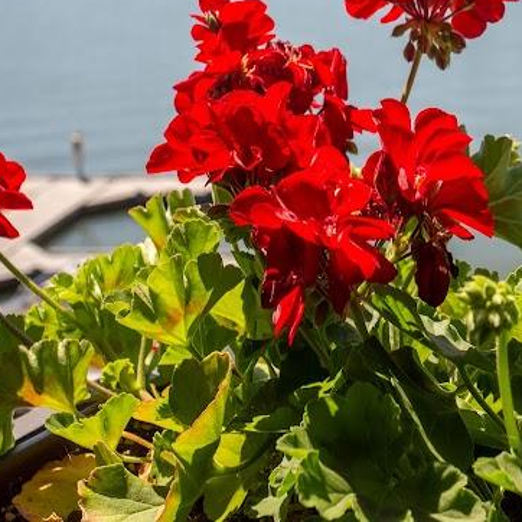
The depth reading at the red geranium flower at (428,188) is 102.6 cm.
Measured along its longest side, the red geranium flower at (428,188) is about 11.9 cm.
